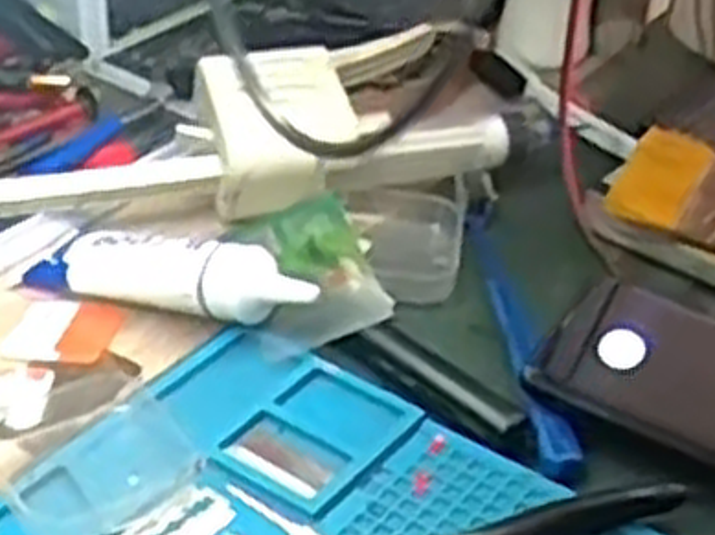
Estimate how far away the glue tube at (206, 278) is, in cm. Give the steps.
Edge pixels: (61, 257), (320, 294)
True span ≈ 10.4 cm
Apparent span = sqrt((320 - 61)^2 + (294 - 257)^2) = 262 px
Focal length ≈ 1330 px
Depth = focal length * true span / apparent span = 1330 * 10.4 / 262 = 52.8 cm
